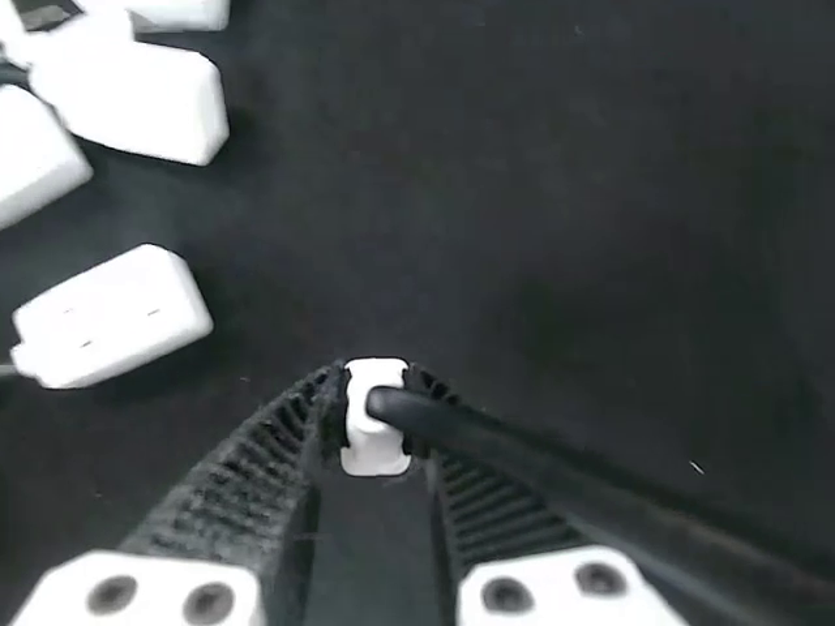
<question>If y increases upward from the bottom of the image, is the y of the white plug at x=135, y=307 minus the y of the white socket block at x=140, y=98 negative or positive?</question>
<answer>negative</answer>
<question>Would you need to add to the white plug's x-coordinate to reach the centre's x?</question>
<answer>yes</answer>
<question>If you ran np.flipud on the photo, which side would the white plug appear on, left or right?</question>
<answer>left</answer>
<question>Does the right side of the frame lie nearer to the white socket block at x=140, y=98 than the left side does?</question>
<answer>no</answer>
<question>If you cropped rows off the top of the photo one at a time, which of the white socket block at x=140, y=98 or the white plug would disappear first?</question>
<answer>the white socket block</answer>
